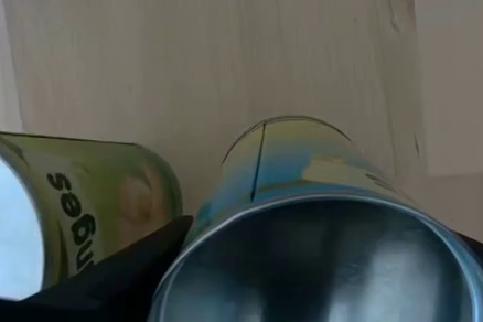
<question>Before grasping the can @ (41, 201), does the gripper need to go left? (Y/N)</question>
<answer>Y</answer>
